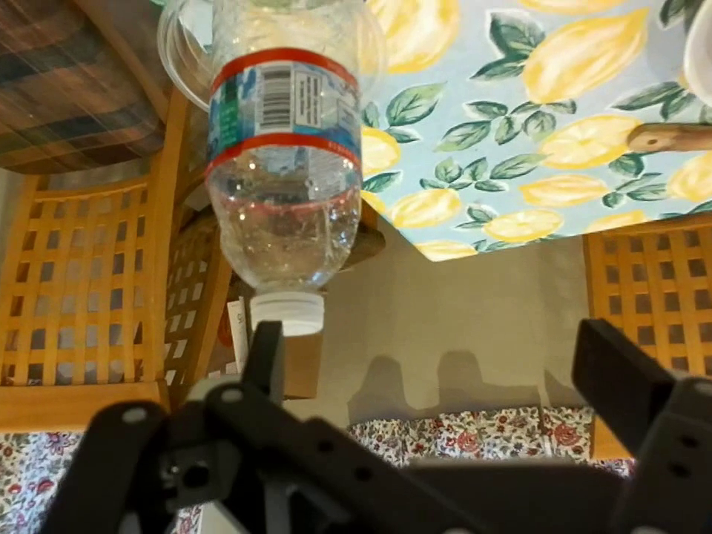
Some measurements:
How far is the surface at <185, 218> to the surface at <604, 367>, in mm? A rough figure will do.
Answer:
1241 millimeters
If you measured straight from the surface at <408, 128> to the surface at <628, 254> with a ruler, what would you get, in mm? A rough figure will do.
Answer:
939 millimeters
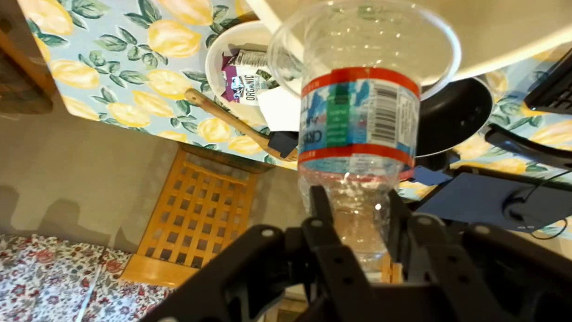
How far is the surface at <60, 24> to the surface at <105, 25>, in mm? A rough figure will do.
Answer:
73 millimeters
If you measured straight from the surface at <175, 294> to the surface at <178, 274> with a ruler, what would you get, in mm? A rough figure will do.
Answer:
1294 millimeters
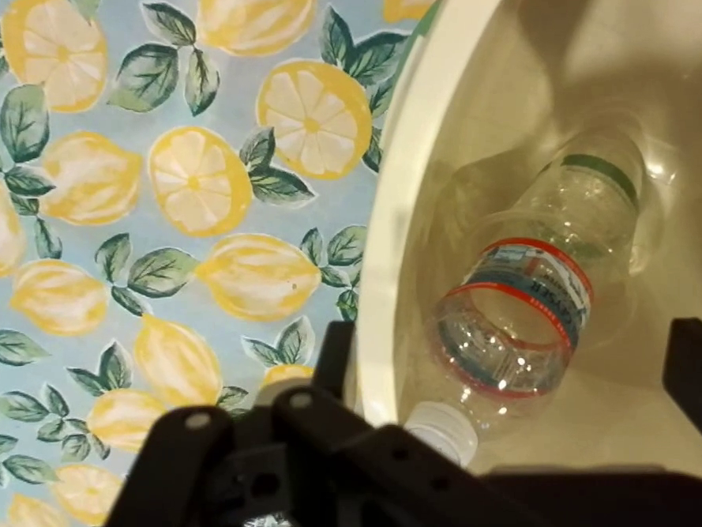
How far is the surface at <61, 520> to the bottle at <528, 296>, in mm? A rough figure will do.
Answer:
547 millimeters
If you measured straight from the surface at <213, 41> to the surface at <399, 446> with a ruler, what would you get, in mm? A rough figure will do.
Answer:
366 millimeters
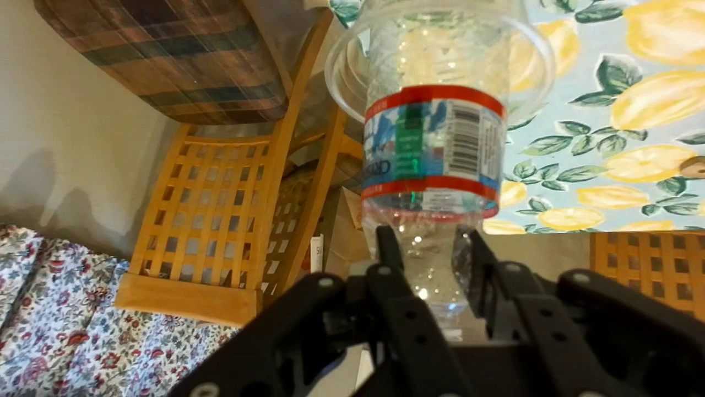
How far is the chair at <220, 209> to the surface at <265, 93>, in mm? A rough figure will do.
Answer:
313 millimeters
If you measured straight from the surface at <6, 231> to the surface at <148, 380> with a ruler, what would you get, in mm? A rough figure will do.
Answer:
535 millimeters
